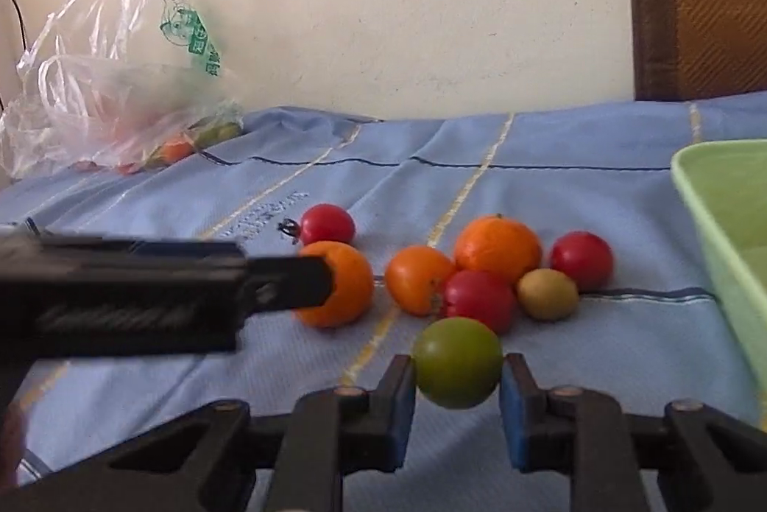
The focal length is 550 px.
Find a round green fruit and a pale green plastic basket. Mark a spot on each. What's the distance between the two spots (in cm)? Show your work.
Round green fruit: pixel (457, 355), depth: about 13.9 cm
Pale green plastic basket: pixel (739, 188), depth: about 24.1 cm
Gap across the image: about 14.8 cm
Depth gap = 24.1 - 13.9 = 10.2 cm
Total distance = sqrt(gap across the image^2 + depth gap^2) = sqrt(14.8^2 + 10.2^2) = 18.0 cm
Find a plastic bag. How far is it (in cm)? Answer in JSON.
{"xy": [121, 72], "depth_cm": 46.1}
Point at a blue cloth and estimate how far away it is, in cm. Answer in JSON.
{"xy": [649, 342], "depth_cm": 20.5}
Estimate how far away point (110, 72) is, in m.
0.453
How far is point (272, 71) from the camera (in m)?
0.541
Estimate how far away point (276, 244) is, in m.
0.319
